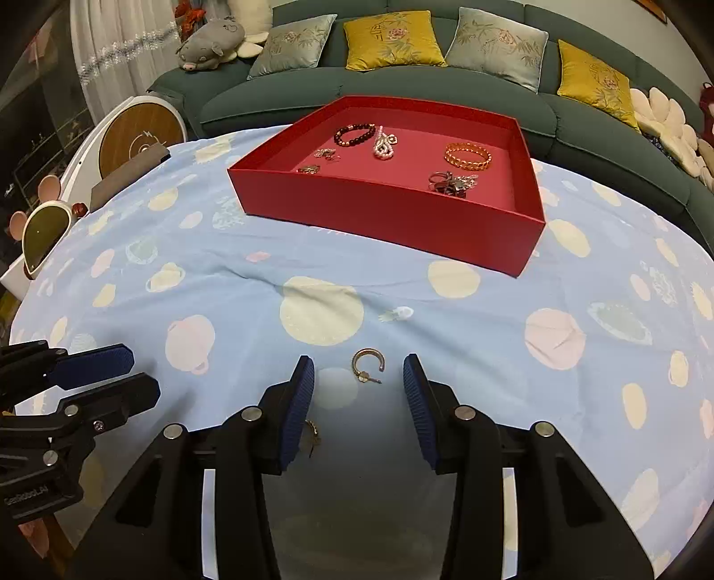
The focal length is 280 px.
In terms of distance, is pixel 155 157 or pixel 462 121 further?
pixel 155 157

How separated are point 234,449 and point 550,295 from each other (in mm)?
195

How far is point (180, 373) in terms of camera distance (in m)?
0.141

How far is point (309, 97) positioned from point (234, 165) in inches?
31.06

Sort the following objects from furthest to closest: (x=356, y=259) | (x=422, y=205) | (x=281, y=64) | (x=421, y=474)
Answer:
(x=281, y=64), (x=356, y=259), (x=422, y=205), (x=421, y=474)

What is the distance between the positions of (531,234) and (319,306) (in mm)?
135

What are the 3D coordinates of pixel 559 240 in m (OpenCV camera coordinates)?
(0.173, -0.042, 0.185)

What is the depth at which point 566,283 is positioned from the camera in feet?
0.519

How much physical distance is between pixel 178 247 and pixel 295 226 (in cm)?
12.0

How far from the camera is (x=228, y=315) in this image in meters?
0.166

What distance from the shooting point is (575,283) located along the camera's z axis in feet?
0.516

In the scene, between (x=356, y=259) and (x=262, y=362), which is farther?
(x=356, y=259)

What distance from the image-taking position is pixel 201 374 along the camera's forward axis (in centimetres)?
14.1

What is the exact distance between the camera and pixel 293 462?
110 millimetres

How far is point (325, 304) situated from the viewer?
164mm

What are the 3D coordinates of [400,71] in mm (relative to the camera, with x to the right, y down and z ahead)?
(156, -778, 744)

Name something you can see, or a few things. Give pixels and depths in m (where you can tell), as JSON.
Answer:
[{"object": "red tray", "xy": [393, 219], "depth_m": 0.175}, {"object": "pearl bracelet", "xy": [385, 144]}, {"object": "gold hoop earring", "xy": [368, 365]}, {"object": "green sofa", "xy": [402, 80], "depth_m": 0.688}, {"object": "gold bracelet", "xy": [467, 156]}, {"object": "dark bead bracelet", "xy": [355, 134]}]

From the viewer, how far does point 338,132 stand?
32.4cm
